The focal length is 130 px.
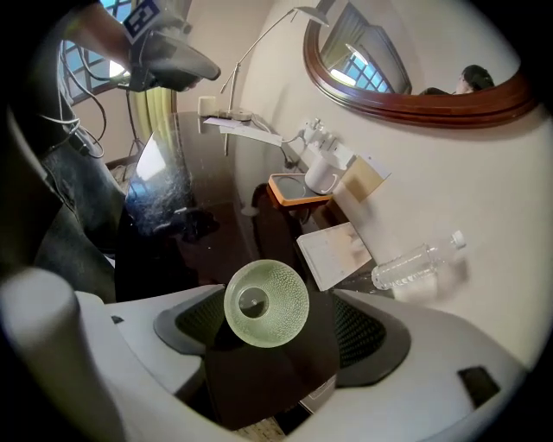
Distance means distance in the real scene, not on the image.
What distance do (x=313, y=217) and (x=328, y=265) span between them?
0.422 feet

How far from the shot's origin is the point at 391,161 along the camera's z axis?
0.238 meters

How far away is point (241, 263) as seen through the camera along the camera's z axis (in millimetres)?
207

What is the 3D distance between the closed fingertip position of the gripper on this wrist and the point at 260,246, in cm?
13.2

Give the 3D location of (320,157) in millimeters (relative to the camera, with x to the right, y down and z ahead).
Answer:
(103, -161, 289)

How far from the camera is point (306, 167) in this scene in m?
0.464

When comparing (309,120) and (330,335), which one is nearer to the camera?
(330,335)

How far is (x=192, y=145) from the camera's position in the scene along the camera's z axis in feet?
1.111

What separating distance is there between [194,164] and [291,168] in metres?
0.297

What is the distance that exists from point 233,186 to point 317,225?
0.223 m

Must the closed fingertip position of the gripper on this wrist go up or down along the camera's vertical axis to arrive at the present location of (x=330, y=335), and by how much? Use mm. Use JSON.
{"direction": "down", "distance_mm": 144}

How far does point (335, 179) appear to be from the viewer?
301mm

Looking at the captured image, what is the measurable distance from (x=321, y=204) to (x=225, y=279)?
1.011 ft

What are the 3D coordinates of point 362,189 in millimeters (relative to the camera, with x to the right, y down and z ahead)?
(235, -95, 323)

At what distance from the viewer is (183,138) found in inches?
13.65

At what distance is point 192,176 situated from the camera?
27.3cm

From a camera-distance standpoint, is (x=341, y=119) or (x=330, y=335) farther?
(x=341, y=119)

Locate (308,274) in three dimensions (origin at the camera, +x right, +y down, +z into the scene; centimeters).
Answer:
(5.5, 9.7, 23.2)

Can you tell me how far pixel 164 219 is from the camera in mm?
197

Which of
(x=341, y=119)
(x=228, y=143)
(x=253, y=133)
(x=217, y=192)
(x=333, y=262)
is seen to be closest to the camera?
(x=333, y=262)

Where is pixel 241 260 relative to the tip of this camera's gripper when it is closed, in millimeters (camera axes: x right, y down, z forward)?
(-56, 9, 103)

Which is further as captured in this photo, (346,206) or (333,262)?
(346,206)

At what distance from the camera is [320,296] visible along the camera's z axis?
21.5cm

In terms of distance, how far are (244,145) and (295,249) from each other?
1.316 ft

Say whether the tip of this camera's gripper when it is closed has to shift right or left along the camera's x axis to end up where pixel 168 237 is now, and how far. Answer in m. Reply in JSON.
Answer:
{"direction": "left", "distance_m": 0.182}

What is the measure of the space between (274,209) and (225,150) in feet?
0.872

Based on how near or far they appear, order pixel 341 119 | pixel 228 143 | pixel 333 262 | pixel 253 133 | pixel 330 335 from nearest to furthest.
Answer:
pixel 330 335
pixel 333 262
pixel 341 119
pixel 228 143
pixel 253 133
